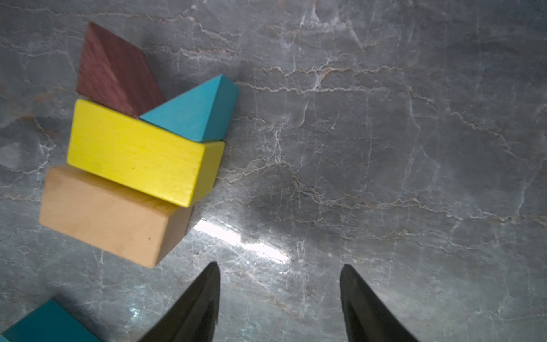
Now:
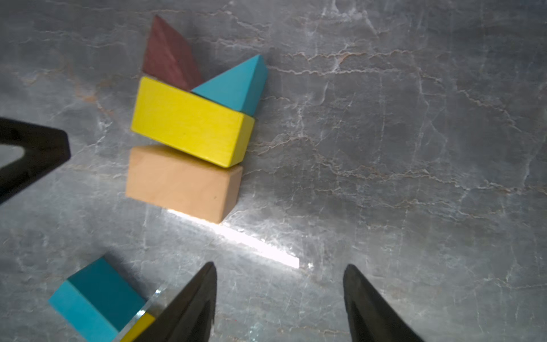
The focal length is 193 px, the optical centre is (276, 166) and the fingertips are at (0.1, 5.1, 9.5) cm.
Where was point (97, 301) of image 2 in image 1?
out of view
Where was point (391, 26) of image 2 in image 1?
[379, 39]
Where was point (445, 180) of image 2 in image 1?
[436, 209]
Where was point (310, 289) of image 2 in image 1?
[291, 327]
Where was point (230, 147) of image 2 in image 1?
[190, 184]
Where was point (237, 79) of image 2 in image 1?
[195, 104]
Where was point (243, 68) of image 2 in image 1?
[202, 91]
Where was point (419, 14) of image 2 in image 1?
[410, 26]
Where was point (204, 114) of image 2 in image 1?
[156, 146]
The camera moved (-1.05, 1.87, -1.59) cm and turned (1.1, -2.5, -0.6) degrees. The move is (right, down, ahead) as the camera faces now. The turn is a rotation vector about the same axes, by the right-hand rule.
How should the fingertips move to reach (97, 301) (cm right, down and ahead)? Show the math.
In image 1: out of view, so can't triangulate
Depth ≈ 13.6 cm
Right of the camera ≈ -12.7 cm
Down from the camera ≈ 8.9 cm
From the fingertips = (right, down, depth) - fingertips = (-12.7, 8.9, 13.6) - (0.1, 5.1, 9.5) = (-12.8, 3.8, 4.1) cm
Between the fingers? no
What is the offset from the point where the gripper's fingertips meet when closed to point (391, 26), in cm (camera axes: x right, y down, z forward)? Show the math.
In image 1: (379, 39)
Lens distortion: small, but non-square pixels can throw off triangulation
Depth ≈ 11.7 cm
Right of the camera ≈ 7.0 cm
Down from the camera ≈ -7.9 cm
From the fingertips = (right, down, depth) - fingertips = (7.0, -7.9, 11.7) - (0.1, 5.1, 9.5) = (6.9, -13.0, 2.2) cm
Between the fingers? no
